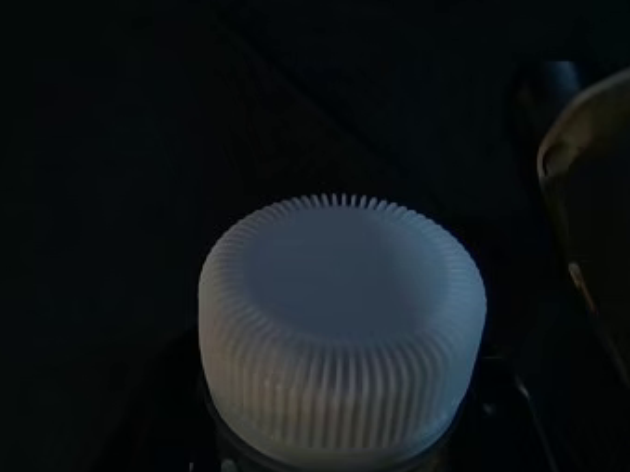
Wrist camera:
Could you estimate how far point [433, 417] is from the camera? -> It's about 72 millimetres away.
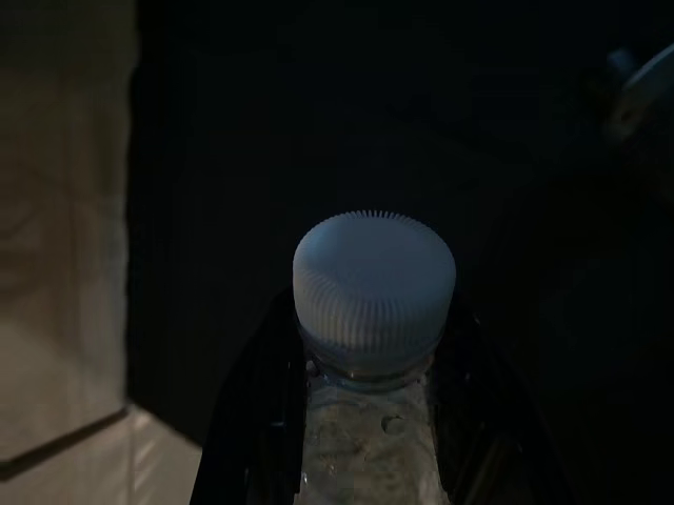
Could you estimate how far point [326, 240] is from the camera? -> It's about 76 millimetres away.
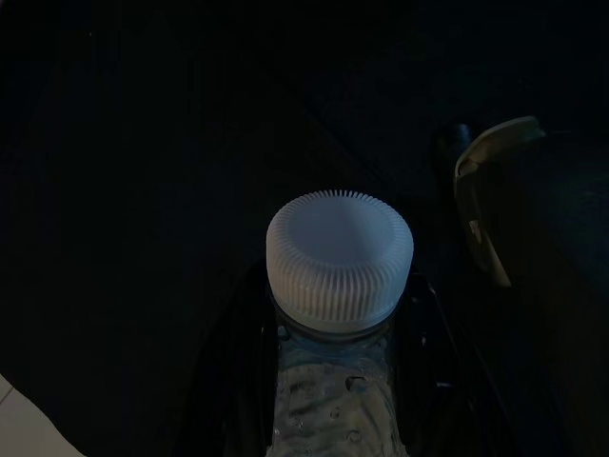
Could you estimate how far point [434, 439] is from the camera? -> It's about 70 millimetres away.
